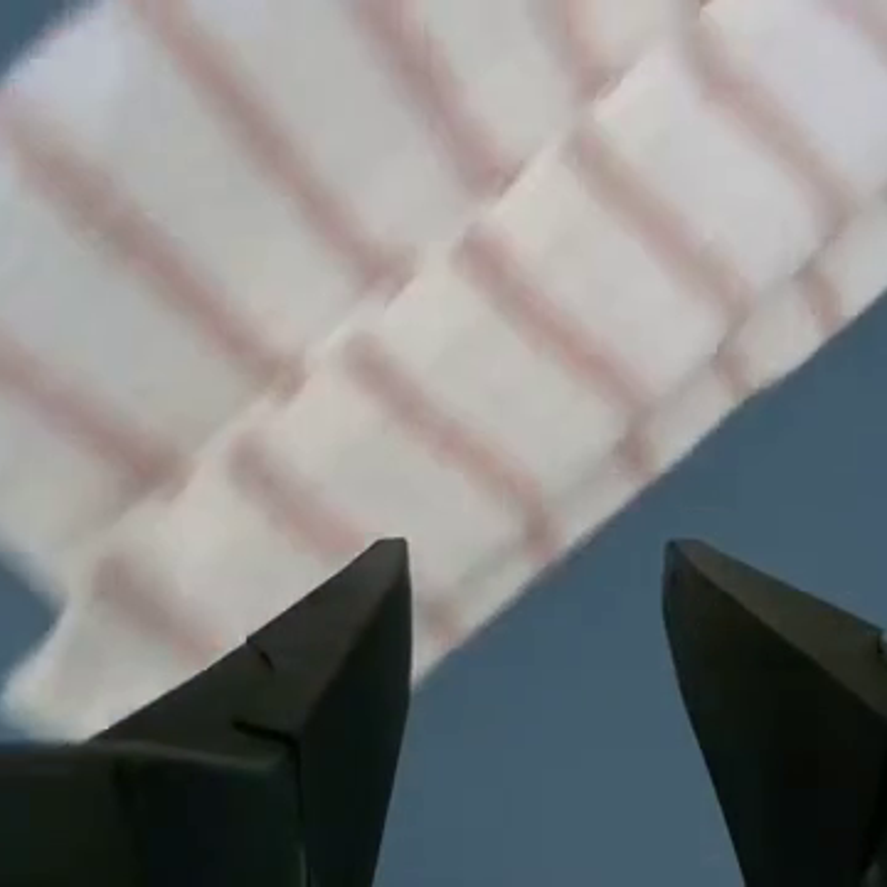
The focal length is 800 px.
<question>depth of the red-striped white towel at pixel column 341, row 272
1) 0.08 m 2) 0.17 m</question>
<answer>2)</answer>
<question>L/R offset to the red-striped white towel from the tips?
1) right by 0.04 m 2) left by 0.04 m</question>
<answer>2)</answer>
